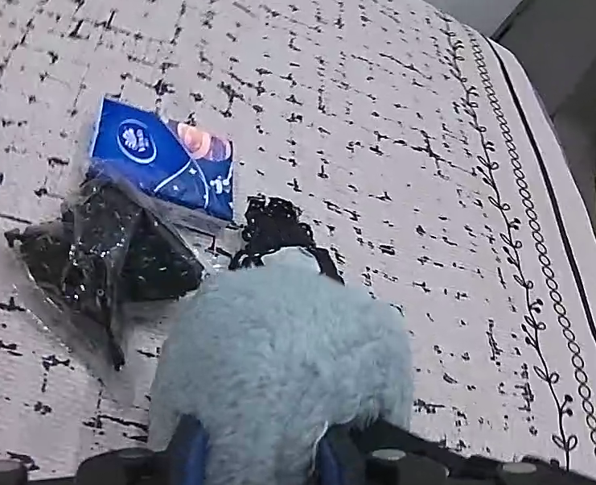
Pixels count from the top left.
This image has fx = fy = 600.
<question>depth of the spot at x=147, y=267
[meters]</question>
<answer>Roughly 0.215 m from the viewpoint.</answer>
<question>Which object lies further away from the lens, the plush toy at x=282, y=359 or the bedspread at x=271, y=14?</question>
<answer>The bedspread lies farther out.</answer>
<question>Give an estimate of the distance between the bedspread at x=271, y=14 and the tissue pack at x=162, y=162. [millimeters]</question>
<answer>Roughly 219 mm.</answer>
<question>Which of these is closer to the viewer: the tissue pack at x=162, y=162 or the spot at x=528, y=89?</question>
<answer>The tissue pack at x=162, y=162, it seems.</answer>
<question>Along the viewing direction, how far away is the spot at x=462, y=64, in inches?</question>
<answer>Close to 21.0 in.</answer>
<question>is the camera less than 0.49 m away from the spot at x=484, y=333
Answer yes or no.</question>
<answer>Yes.</answer>
